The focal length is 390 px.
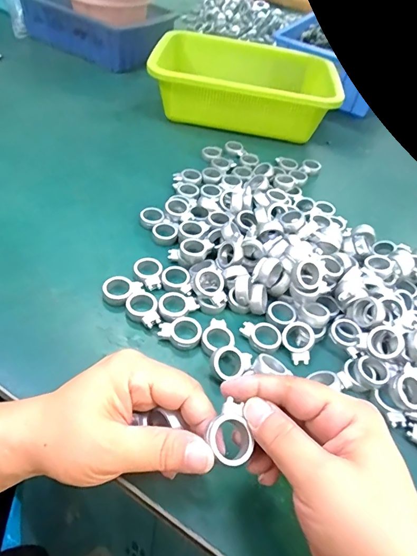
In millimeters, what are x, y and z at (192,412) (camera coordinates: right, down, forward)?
(-9, 73, 212)

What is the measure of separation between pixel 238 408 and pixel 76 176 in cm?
34.3

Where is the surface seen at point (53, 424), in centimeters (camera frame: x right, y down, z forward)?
(-8.1, 7.6, 20.2)

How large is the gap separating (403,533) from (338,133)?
0.58m

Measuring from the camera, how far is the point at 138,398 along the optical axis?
0.21 m

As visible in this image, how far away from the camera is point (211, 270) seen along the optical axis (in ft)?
1.12

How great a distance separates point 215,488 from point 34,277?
22.3 cm

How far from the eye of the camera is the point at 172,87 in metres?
0.51

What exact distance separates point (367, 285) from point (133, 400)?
234mm

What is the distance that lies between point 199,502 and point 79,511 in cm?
45.2

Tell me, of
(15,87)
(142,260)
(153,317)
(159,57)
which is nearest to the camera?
(153,317)

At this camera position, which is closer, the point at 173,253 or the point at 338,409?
the point at 338,409

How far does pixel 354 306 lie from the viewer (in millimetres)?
330

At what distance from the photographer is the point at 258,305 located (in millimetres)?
330

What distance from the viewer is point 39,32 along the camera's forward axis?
70.2cm

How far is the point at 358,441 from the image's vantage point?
7.21 inches

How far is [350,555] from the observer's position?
16.2 cm

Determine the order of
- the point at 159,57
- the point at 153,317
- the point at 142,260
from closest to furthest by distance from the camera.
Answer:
the point at 153,317
the point at 142,260
the point at 159,57

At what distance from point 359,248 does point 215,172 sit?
0.654 feet

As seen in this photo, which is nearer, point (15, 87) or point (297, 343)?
point (297, 343)

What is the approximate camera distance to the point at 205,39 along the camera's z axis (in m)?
0.60

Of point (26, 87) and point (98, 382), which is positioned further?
point (26, 87)

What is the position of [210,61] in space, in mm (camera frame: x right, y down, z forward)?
(3, -347, 620)
